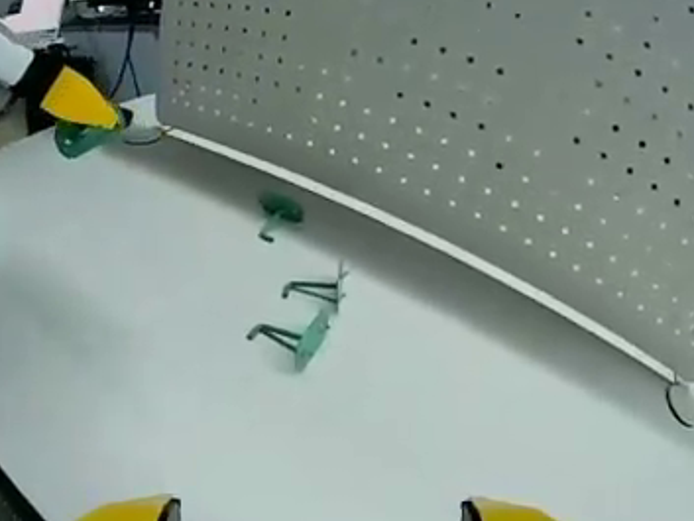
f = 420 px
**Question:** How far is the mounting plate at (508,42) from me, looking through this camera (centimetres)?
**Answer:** 28.0 cm, roughly.

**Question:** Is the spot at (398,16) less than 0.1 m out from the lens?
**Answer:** No.

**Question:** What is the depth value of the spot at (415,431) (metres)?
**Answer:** Looks like 0.225 m.

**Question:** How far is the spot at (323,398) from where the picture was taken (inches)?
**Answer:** I'd say 9.1 in.

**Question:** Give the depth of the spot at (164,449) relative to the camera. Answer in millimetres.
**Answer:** Looks like 180 mm.

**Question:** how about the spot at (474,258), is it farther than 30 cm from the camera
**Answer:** Yes.

